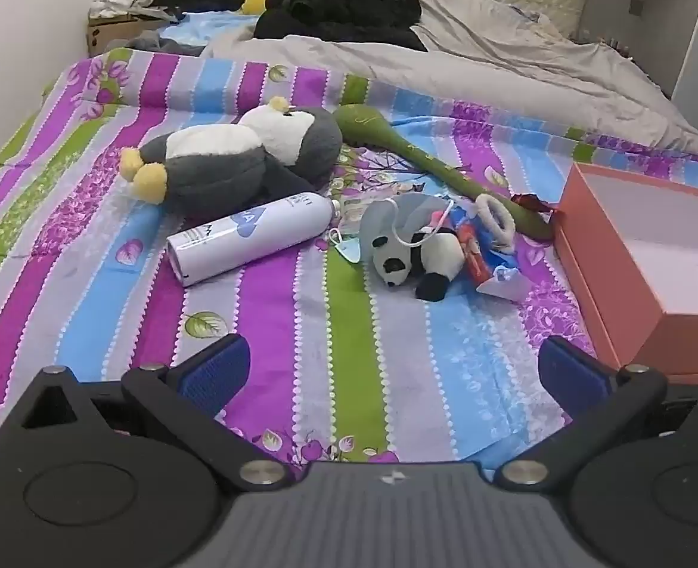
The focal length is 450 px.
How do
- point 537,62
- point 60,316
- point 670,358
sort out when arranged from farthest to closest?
1. point 537,62
2. point 60,316
3. point 670,358

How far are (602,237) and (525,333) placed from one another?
0.145 m

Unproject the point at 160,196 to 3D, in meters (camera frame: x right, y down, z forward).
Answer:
(-0.222, -0.096, 0.482)

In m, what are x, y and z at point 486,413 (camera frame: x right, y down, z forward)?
(0.123, 0.122, 0.388)

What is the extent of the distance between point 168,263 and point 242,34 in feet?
2.656

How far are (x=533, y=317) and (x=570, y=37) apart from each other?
1993mm

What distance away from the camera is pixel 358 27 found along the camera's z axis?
1024 millimetres

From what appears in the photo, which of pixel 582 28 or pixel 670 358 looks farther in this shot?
pixel 582 28

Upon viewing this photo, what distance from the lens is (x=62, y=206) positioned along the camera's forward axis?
1.819 ft

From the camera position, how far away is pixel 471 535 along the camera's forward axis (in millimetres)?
50

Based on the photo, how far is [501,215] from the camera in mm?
527

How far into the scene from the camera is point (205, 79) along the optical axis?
77.9 centimetres

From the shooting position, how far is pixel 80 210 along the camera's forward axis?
562 millimetres

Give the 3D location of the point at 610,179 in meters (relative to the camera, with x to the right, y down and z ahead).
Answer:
(0.375, -0.145, 0.552)

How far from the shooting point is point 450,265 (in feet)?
1.591

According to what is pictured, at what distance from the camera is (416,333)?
1.497 feet

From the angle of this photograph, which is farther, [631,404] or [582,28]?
[582,28]

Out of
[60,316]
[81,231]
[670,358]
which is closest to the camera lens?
[670,358]

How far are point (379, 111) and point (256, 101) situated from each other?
23.8cm

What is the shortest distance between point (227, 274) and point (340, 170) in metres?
0.261

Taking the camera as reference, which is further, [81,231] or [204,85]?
[204,85]

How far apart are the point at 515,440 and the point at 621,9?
2.371 meters

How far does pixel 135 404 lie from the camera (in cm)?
8.4
